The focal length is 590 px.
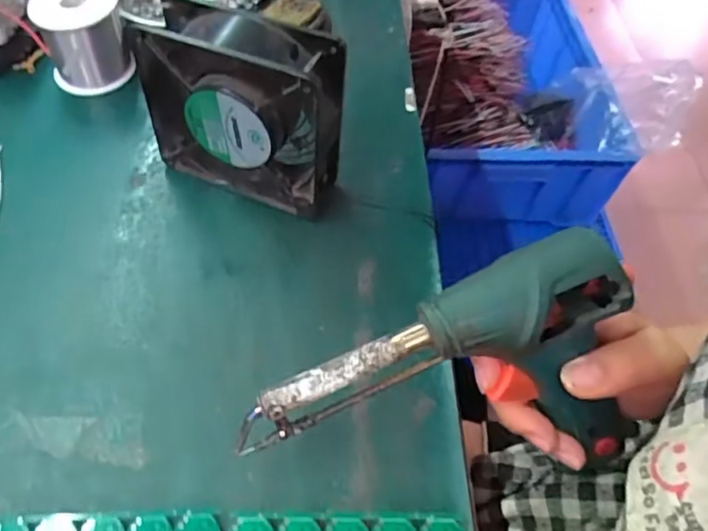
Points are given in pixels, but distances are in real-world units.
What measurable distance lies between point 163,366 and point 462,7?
0.994 meters

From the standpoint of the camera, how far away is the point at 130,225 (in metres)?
0.376

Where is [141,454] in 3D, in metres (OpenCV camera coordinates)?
(-0.110, 0.096, 0.305)

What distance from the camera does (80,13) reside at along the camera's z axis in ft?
1.311

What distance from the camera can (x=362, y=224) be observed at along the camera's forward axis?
38.5cm

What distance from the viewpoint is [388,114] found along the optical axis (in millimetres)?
448

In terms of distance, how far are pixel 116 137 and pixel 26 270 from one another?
12.7cm

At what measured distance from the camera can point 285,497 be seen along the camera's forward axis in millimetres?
307

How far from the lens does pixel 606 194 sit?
99.4 centimetres

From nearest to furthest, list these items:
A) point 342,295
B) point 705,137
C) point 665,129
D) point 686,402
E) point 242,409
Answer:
point 686,402
point 242,409
point 342,295
point 665,129
point 705,137

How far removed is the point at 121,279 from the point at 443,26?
0.476 meters

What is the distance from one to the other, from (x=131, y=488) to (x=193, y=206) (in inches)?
6.95

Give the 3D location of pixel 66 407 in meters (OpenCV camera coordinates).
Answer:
(-0.155, 0.076, 0.311)

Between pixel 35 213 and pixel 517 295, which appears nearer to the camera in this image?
pixel 517 295

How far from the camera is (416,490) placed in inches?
12.35

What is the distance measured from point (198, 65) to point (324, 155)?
0.092 metres

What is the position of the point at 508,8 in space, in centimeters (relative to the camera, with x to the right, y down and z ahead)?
(28.9, -49.2, 113.3)

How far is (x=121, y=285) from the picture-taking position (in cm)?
35.1

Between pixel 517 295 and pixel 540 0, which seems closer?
pixel 517 295

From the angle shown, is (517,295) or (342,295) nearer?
(517,295)

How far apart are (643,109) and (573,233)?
73.1cm

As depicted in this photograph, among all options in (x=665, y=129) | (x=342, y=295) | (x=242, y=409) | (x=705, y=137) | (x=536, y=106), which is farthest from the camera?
(x=705, y=137)

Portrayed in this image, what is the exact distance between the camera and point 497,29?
1047mm
